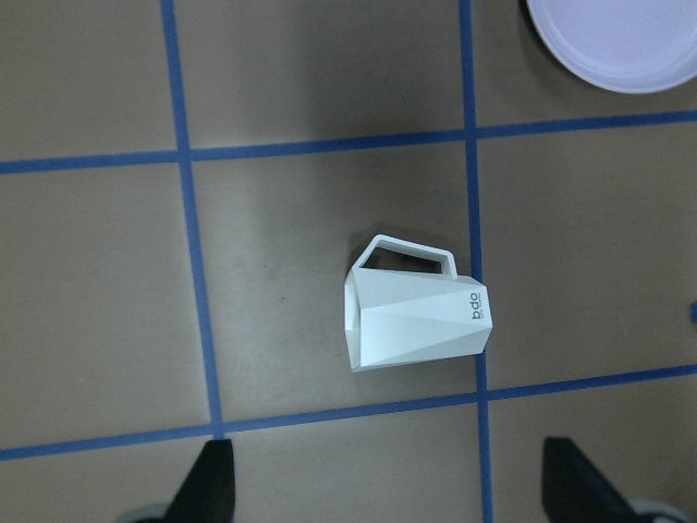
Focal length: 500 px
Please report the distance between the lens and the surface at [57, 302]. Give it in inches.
Around 16.4 inches.

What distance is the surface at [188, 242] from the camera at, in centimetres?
The camera is 42.1 centimetres from the surface at [188, 242].

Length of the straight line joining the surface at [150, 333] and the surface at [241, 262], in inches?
Roughly 3.9 inches in a straight line.

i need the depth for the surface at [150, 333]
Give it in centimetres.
The depth is 42.9 centimetres.

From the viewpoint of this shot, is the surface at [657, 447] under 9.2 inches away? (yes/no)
No

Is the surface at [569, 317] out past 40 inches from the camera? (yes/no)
No

